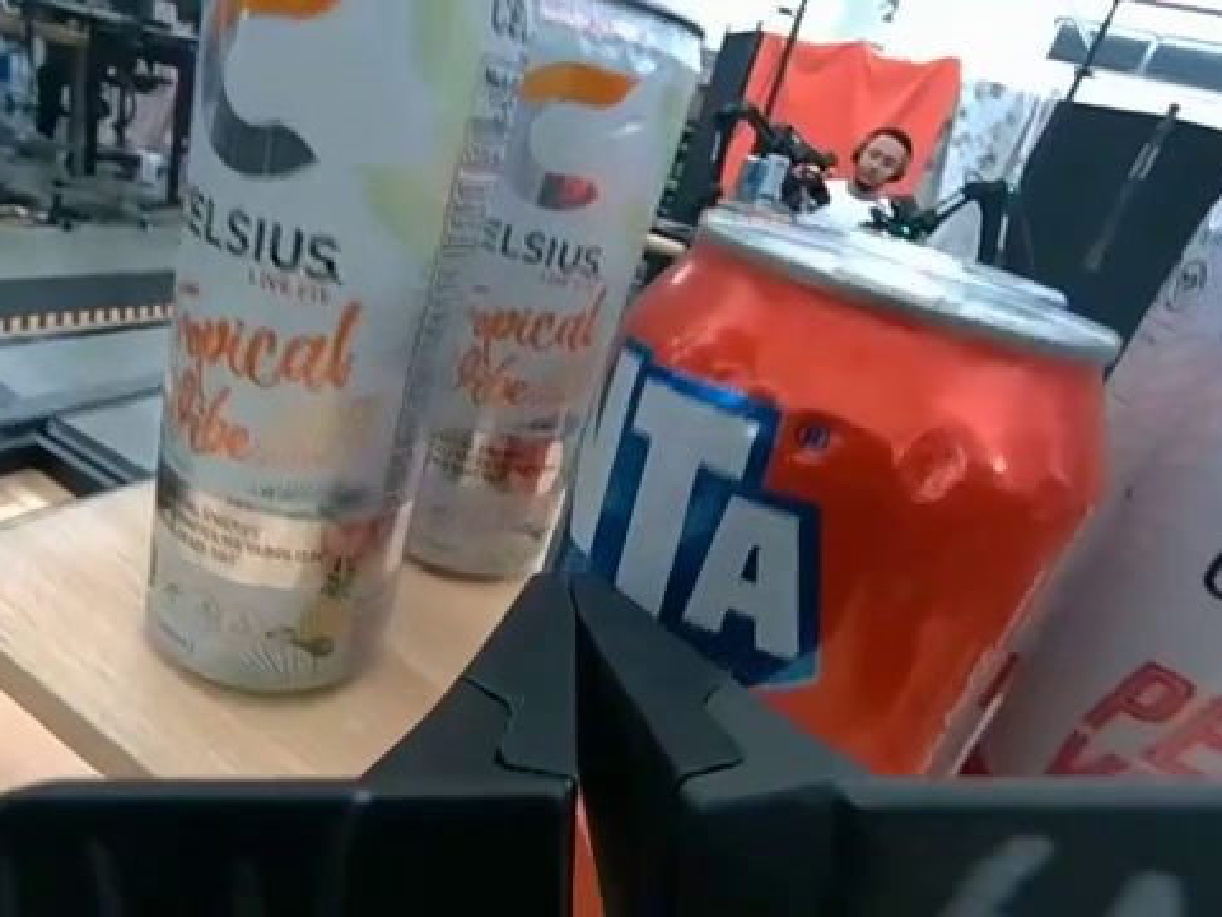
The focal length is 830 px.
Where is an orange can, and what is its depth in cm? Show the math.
Pixel: (841, 457)
Edge pixels: (617, 352), (1044, 573)
Size in the image = √((1044 − 617)² + (573 − 352)²) = 481 px
True size ≈ 5.9 cm
Depth = focal length × true size / size in the image = 830 × 5.9 / 481 = 10.2 cm
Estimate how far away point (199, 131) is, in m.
0.141
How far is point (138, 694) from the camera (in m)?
0.174
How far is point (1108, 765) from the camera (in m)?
0.116
